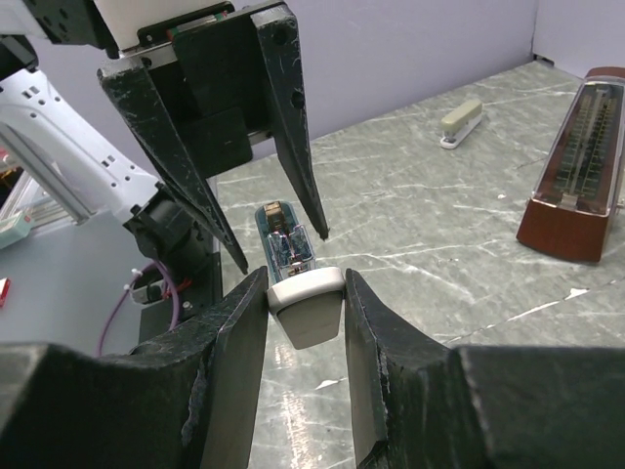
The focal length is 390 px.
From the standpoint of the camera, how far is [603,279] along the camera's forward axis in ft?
1.423

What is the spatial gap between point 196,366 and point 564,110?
774 mm

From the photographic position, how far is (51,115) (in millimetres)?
441

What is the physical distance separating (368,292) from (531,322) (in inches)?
15.15

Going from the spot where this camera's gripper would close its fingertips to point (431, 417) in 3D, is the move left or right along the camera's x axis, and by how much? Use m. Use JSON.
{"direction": "right", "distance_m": 0.018}

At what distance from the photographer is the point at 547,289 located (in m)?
0.442

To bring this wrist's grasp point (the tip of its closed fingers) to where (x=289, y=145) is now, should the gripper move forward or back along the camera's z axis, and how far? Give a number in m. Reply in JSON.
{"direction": "forward", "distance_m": 0.062}

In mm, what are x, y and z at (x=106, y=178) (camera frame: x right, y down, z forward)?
(-265, -67, 475)

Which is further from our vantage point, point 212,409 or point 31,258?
point 31,258

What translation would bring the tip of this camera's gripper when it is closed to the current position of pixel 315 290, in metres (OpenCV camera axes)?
(0.004, 0.001, -0.019)

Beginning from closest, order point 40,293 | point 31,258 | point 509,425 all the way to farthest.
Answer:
point 509,425
point 40,293
point 31,258

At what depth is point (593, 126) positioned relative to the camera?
37.5 centimetres

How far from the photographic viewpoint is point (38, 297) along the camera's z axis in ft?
2.182

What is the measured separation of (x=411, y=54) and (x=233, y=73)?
67.5cm

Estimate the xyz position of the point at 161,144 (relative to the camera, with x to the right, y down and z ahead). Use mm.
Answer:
(-78, -44, 189)

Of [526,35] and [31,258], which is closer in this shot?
[31,258]

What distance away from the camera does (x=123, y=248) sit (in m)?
0.696

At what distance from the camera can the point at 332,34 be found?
2.335ft

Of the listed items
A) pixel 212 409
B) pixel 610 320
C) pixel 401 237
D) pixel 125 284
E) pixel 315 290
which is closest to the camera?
pixel 212 409

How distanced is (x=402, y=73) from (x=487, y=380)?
2.783 feet

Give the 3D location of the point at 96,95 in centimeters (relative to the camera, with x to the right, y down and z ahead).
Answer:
(-40.5, -24.8, 69.0)

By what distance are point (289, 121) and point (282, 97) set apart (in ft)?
0.043

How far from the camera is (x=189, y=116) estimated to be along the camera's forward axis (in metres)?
0.203

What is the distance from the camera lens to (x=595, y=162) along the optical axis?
394mm

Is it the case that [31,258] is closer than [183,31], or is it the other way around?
[183,31]

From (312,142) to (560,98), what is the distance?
1.522 ft

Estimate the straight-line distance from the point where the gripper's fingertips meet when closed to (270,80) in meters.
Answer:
0.107
